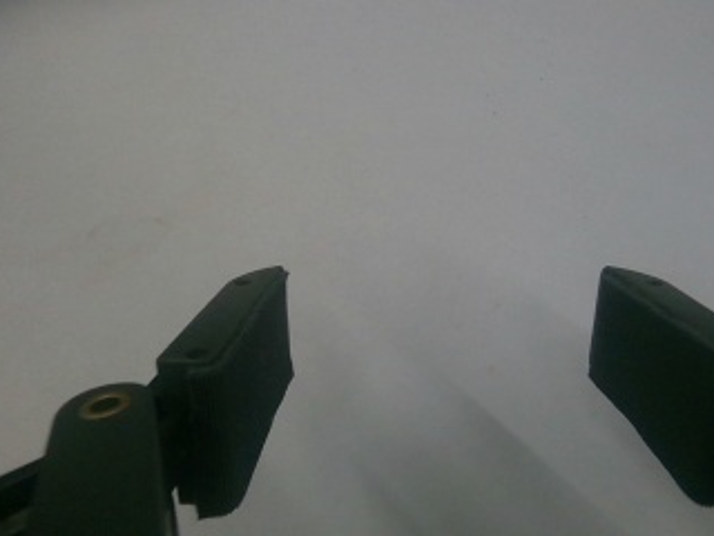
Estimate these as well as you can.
[request] Please tell me the depth of the bare table at (418,144) as seen from the camera. Tell me briefly.
[reply] The range from the camera to the bare table at (418,144) is 0.196 m.
[request] Point (25,420) and point (199,264): which is further from the camera? Tell me briefly.
[reply] Of point (25,420) and point (199,264), the more distant from the viewpoint is point (199,264).
[request] How far away from the viewer does point (99,365) sit? Tell me briefly.
[reply] The distance between the lens and point (99,365) is 0.142 m.
[request] Compare the depth of point (74,329) and point (710,467); which is closer to the camera? Tell me briefly.
[reply] Looking at point (74,329) and point (710,467), what sits nearer the lens is point (710,467).
